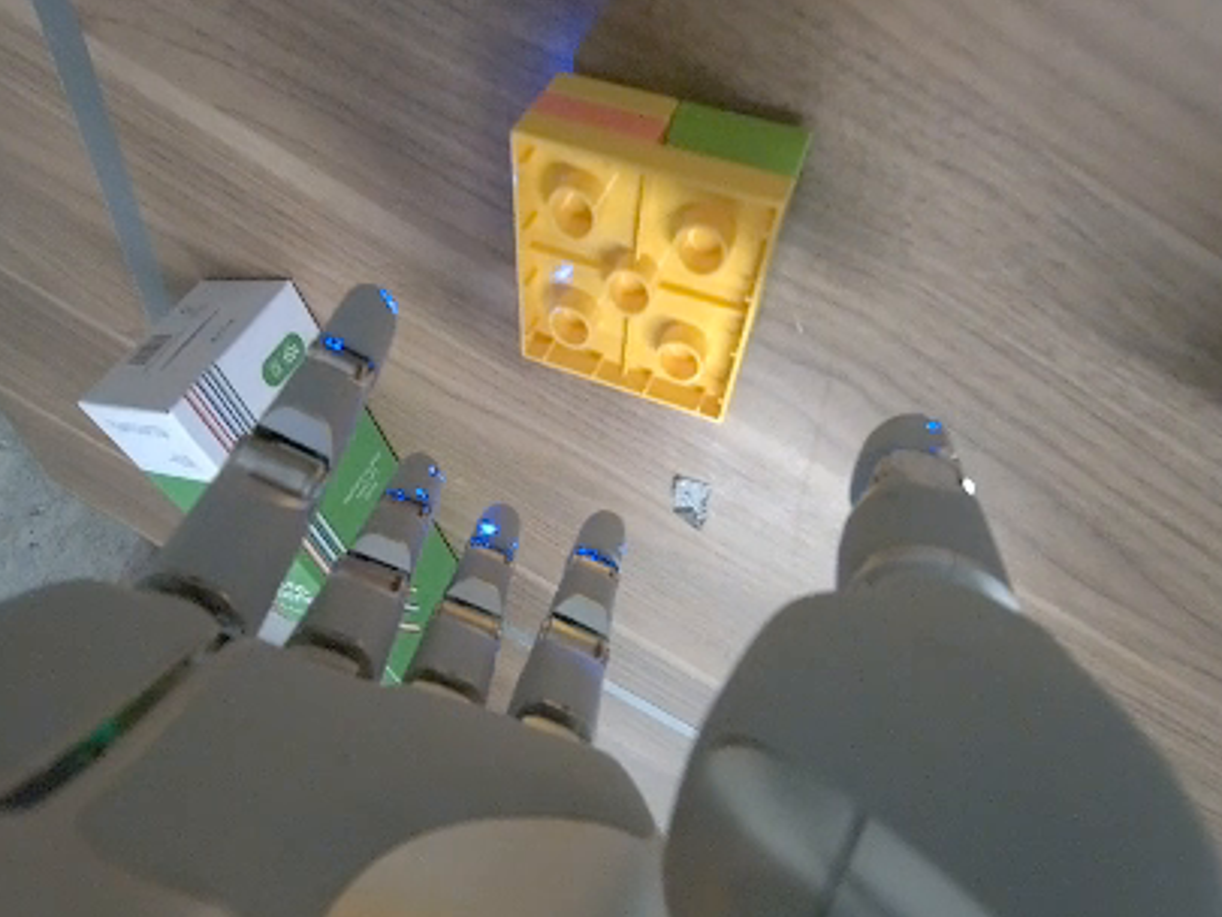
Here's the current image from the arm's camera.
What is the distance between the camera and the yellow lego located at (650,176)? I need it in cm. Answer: Close to 14.6 centimeters.
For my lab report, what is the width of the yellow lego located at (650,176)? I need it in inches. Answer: Around 2.5 inches, I'd say.
